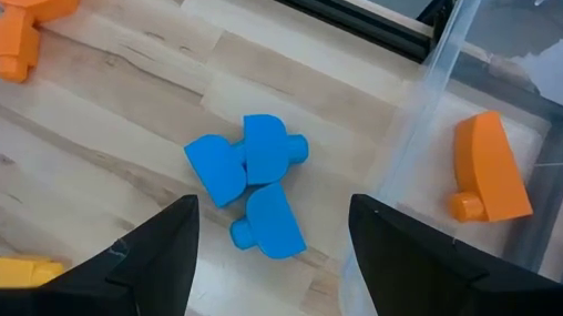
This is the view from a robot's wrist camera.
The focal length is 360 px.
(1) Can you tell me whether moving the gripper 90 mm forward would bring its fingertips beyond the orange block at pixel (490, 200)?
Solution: No.
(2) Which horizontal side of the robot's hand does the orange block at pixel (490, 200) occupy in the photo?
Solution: Right.
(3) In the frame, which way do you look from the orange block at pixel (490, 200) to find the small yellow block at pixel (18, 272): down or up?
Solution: Down.
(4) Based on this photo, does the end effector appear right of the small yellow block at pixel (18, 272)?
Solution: Yes.
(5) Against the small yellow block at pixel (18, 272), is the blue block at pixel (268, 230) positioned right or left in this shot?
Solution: Right.
